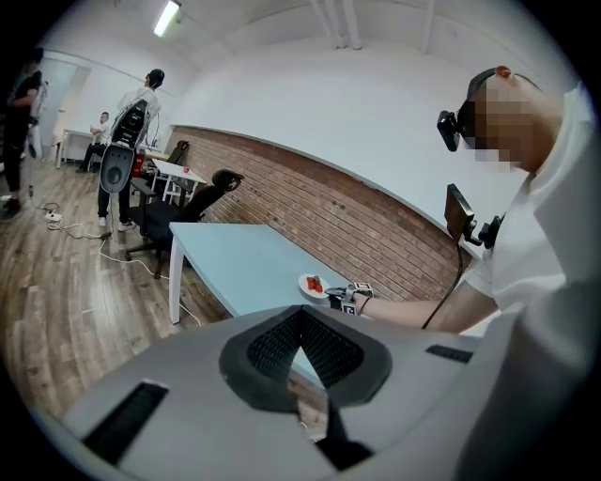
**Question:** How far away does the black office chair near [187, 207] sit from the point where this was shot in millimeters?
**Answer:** It's about 816 mm away.

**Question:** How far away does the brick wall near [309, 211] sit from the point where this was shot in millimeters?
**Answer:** It's about 1113 mm away.

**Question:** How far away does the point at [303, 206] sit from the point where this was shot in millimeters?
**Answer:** It's about 1128 mm away.

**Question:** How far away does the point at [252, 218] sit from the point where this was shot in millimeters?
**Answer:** It's about 1329 mm away.

